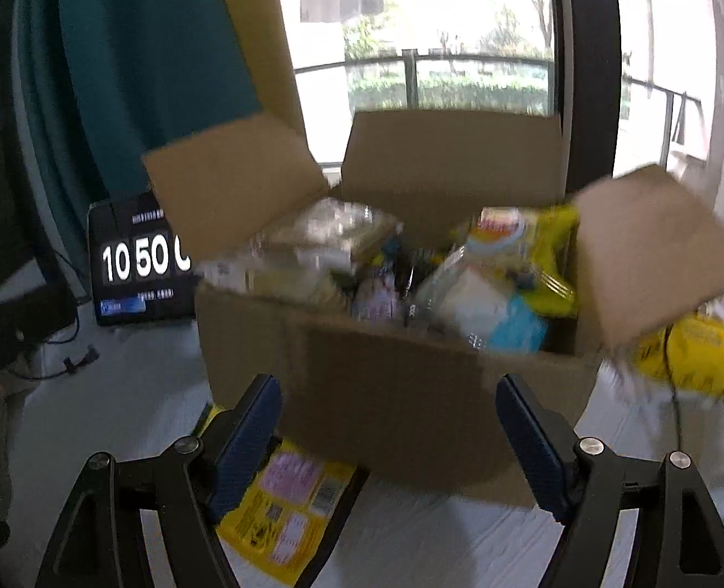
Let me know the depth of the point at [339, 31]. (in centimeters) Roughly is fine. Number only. 142
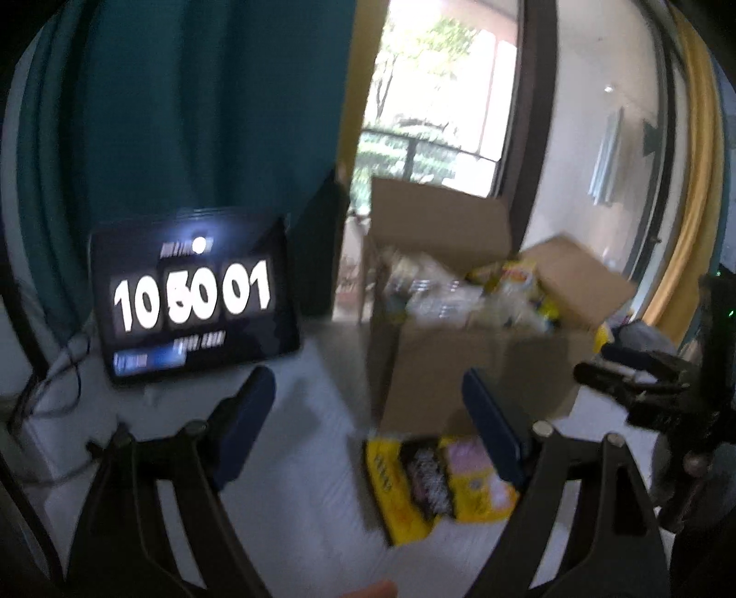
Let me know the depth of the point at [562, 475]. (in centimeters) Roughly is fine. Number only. 5
